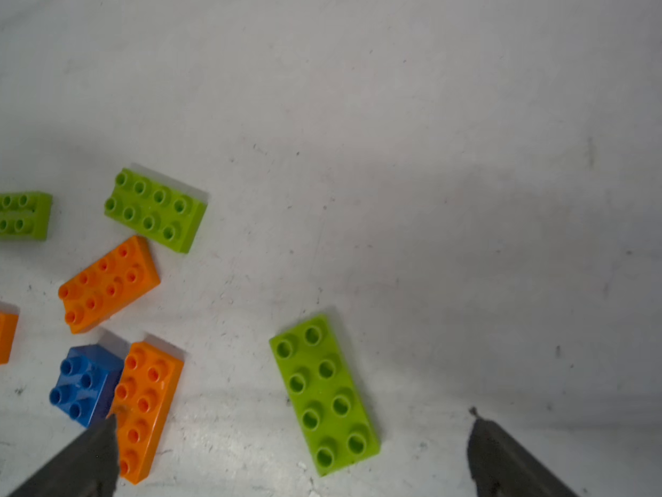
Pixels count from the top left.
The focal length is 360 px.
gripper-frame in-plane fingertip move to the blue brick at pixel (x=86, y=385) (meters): left 0.125 and down 0.077
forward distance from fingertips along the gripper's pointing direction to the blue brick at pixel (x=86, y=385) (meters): 0.085
